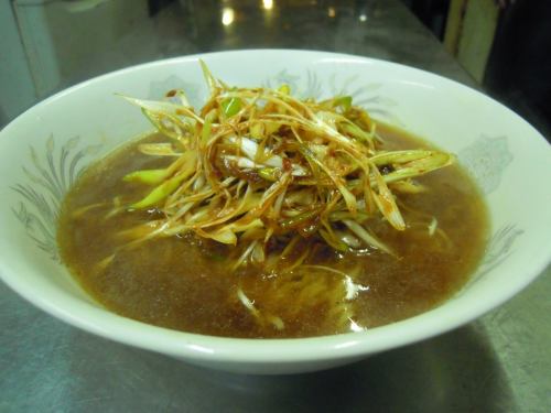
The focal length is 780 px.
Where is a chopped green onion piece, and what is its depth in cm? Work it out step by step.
Position in the image: (160, 193)
Edge pixels: (130, 208), (186, 175)
Size in pixels = √((186 − 130)² + (208 − 175)²) = 65 px
Physical size ≈ 2.4 cm
Distance from the camera = focal length × physical size ÷ size in pixels = 780 × 2.4 ÷ 65 = 28.8 cm
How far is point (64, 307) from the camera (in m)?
0.21
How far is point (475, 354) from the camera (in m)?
0.27
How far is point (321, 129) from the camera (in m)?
0.28
